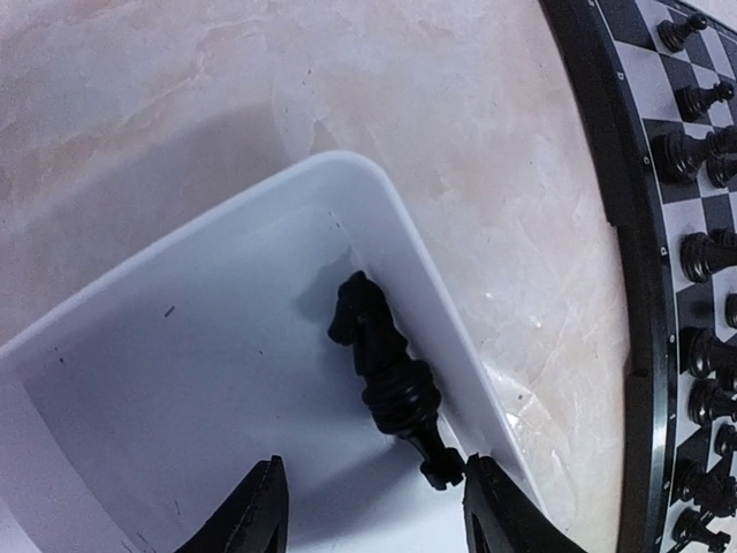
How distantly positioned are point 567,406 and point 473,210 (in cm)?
7.4

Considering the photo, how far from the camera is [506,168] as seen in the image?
0.385 ft

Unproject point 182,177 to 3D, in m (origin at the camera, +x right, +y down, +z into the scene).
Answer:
(-0.048, -0.025, 0.094)

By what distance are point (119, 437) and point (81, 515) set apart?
0.031 meters

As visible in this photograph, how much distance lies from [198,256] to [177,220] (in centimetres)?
1.2

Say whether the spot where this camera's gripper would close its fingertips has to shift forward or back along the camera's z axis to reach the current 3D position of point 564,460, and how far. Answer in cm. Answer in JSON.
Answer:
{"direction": "forward", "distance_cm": 2.9}

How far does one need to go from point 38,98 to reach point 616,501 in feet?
0.829

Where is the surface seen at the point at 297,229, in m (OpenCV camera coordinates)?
(-0.018, -0.012, 0.099)

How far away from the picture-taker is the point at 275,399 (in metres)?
0.097

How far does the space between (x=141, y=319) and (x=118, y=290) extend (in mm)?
10

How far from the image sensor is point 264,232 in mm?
97

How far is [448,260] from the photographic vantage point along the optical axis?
112mm

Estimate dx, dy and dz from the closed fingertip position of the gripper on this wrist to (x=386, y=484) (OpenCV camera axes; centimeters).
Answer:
(0.3, 0.8, 1.0)

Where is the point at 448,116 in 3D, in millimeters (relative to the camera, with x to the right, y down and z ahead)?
(23, -47, 113)

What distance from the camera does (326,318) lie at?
101 mm

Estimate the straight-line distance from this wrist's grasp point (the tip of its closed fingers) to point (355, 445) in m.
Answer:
0.011

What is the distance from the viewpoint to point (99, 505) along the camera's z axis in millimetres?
83

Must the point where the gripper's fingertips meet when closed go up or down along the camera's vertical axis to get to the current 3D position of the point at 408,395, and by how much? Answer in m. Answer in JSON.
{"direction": "up", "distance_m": 0.025}

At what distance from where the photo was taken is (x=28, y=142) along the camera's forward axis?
8.2 cm

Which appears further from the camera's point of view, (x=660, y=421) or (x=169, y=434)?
(x=660, y=421)

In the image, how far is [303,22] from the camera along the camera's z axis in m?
0.102

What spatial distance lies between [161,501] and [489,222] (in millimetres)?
122

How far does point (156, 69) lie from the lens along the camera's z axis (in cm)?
9.2

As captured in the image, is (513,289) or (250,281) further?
(513,289)

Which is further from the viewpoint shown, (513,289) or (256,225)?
(513,289)
